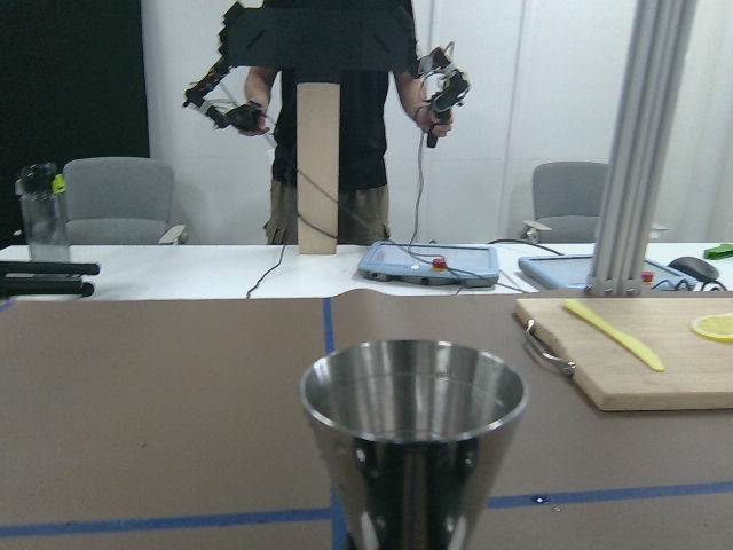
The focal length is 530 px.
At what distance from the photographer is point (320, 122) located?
3.687 feet

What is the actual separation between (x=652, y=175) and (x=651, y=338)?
0.751 feet

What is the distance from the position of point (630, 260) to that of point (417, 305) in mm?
310

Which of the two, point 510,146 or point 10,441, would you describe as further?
point 510,146

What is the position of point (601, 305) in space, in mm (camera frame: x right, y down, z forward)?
(327, 38, 742)

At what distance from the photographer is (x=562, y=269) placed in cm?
108.6

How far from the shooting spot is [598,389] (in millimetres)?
513

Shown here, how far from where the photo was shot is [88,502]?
1.288 ft

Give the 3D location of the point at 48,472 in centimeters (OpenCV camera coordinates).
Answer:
(-25.5, 15.6, 42.5)

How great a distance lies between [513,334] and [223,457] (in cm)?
41.6

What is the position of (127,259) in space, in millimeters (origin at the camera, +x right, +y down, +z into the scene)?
(-509, -39, 1133)

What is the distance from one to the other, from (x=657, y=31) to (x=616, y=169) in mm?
170

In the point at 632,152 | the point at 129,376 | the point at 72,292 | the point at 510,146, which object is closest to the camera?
the point at 129,376

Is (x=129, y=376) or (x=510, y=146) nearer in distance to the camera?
(x=129, y=376)

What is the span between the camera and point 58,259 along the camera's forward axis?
0.965 metres

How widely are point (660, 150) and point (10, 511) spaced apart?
2.598 feet

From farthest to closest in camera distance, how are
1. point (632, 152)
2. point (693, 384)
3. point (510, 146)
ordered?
point (510, 146) → point (632, 152) → point (693, 384)

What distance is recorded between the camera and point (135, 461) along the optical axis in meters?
0.438

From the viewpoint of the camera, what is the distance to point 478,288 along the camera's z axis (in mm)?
1017

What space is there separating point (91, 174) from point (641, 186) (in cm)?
145.3

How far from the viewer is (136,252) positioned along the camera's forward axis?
46.49 inches

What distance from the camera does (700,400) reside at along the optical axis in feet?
1.661

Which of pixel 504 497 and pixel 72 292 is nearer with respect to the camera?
pixel 504 497
